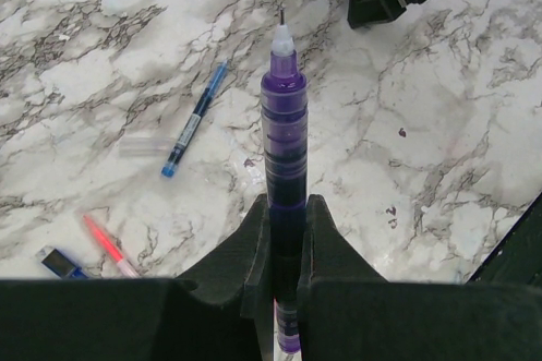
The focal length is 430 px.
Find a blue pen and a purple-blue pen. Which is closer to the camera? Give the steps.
Blue pen: at (204, 101), depth ≈ 37.4 cm
Purple-blue pen: at (284, 84), depth ≈ 8.3 cm
Depths: 8.3 < 37.4
Closer: purple-blue pen
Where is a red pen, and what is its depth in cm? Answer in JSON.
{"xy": [99, 235], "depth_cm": 32.5}
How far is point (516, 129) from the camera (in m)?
0.45
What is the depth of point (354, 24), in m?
0.43
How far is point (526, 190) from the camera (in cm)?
43.2
